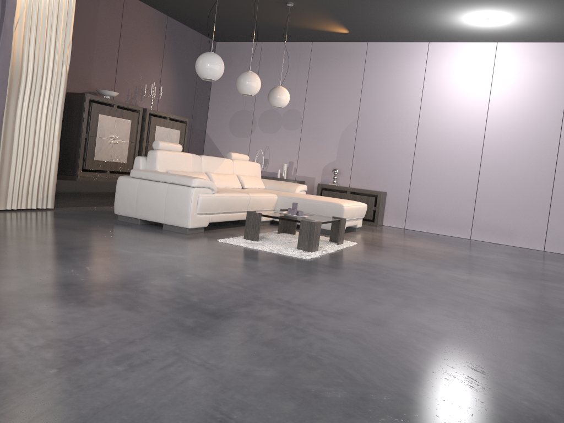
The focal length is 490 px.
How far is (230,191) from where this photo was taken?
5.32 m

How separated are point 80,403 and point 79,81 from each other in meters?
6.05

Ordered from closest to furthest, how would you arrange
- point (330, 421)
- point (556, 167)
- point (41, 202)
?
point (330, 421), point (41, 202), point (556, 167)

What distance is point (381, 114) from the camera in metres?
8.04

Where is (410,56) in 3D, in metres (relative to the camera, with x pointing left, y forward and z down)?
(-2.07, 7.87, -2.11)

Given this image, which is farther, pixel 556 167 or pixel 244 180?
pixel 556 167

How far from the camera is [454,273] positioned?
4.21 metres

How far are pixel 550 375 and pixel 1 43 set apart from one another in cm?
463

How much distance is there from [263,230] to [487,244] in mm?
3550

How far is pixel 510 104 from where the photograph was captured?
23.8ft

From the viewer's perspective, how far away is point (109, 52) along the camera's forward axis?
277 inches

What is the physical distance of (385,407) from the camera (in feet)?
5.07

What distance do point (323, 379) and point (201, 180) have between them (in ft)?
10.2

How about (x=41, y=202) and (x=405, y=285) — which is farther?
(x=41, y=202)

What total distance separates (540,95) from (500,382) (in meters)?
6.33

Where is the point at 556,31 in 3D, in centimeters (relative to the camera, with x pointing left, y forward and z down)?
(-370, 657, -210)

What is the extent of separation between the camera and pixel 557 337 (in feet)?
8.48

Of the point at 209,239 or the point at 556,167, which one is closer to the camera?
the point at 209,239

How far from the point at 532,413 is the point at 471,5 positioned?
551cm

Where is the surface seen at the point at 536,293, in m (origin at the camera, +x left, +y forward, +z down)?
(-1.97, 3.76, 0.82)

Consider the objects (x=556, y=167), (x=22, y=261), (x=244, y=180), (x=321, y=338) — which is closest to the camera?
(x=321, y=338)

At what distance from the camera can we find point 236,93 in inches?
362

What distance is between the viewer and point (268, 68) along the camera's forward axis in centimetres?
893
